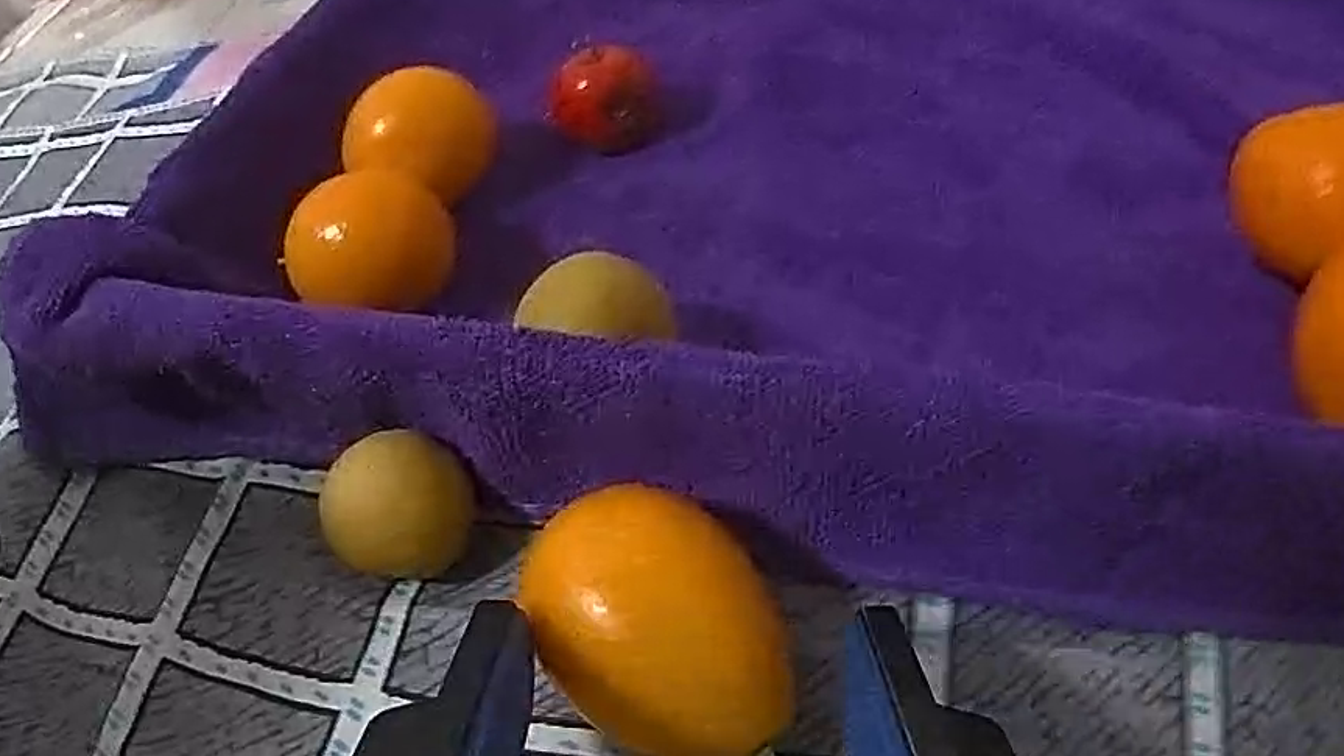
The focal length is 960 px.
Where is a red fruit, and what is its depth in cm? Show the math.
Position in the image: (603, 95)
Edges: (548, 98), (659, 98)
Size in pixels = 659 - 548 = 111 px
True size: about 2.4 cm
Distance = focal length * true size / size in pixels = 960 * 2.4 / 111 = 20.8 cm
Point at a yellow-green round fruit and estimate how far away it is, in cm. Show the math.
Position in the image: (396, 496)
Edges: (397, 429), (397, 577)
Size in pixels = 577 - 429 = 148 px
True size: about 2.3 cm
Distance = focal length * true size / size in pixels = 960 * 2.3 / 148 = 14.9 cm
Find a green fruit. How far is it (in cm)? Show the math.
Position in the image: (594, 292)
Edges: (531, 286), (670, 302)
Size in pixels = sqrt((670 - 531)^2 + (302 - 286)^2) = 140 px
True size: about 2.2 cm
Distance = focal length * true size / size in pixels = 960 * 2.2 / 140 = 15.1 cm
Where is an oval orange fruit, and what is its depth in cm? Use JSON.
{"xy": [1338, 172], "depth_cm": 14.1}
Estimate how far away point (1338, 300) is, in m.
0.126
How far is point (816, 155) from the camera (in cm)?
20.2
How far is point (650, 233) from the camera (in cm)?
19.2
